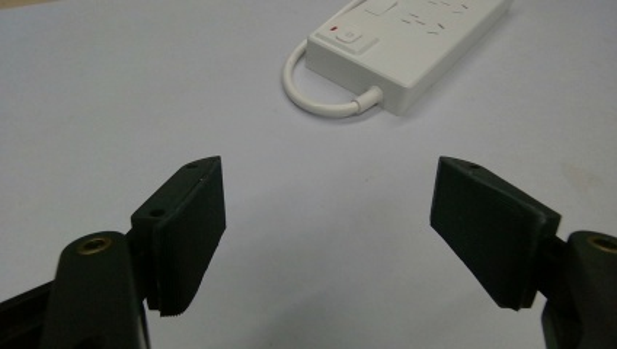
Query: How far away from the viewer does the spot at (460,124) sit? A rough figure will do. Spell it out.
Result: Twenty-one centimetres
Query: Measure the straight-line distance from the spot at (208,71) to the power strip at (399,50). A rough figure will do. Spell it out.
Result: Fourteen centimetres
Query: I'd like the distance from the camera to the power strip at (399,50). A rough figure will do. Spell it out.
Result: Twenty-two centimetres
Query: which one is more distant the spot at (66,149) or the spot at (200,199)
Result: The spot at (66,149)
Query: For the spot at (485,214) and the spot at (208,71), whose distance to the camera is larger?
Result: The spot at (208,71)
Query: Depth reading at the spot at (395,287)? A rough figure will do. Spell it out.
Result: Fifteen centimetres
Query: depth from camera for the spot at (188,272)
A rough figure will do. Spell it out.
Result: Eight centimetres
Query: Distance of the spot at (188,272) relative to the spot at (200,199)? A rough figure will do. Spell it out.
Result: Two centimetres
